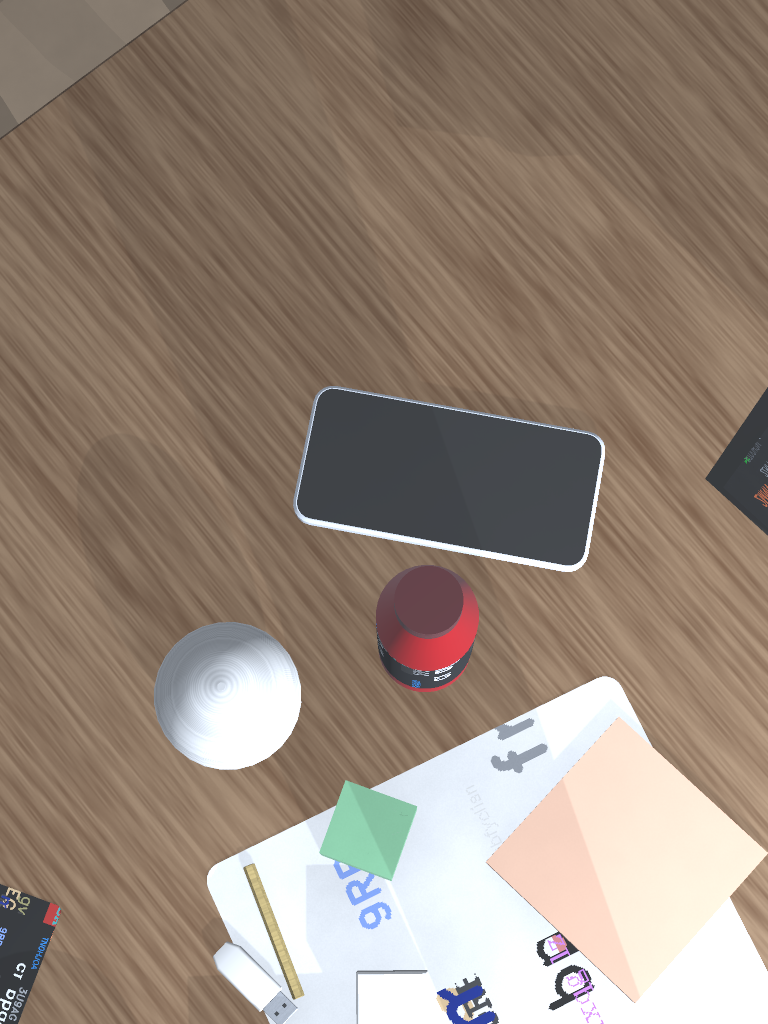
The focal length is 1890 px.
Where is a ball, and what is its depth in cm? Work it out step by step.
Position in the image: (227, 695)
Opposite edges: (195, 630), (260, 761)
Apparent span = sqrt((260 - 195)^2 + (761 - 630)^2) = 146 px
Real span: about 6.9 cm
Distance = focal length * real span / apparent span = 1890 * 6.9 / 146 = 89.3 cm
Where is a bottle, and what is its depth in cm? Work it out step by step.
Position in the image: (426, 627)
Opposite edges: (376, 628), (477, 628)
Apparent span = 477 - 376 = 101 px
Real span: about 4.5 cm
Distance = focal length * real span / apparent span = 1890 * 4.5 / 101 = 84.2 cm
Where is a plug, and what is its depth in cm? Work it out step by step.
Position in the image: (253, 982)
Opposite edges: (220, 949), (288, 1017)
Apparent span = sqrt((288 - 220)^2 + (1017 - 949)^2) = 96 px
Real span: about 4.6 cm
Distance = focal length * real span / apparent span = 1890 * 4.6 / 96 = 90.6 cm
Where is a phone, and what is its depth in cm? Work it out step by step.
Position in the image: (450, 478)
Opposite edges: (303, 451), (595, 505)
Apparent span = sqrt((595 - 303)^2 + (505 - 451)^2) = 297 px
Real span: about 15.0 cm
Distance = focal length * real span / apparent span = 1890 * 15.0 / 297 = 95.5 cm
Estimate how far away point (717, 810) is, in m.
0.93
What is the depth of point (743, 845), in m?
0.92
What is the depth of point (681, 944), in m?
0.91
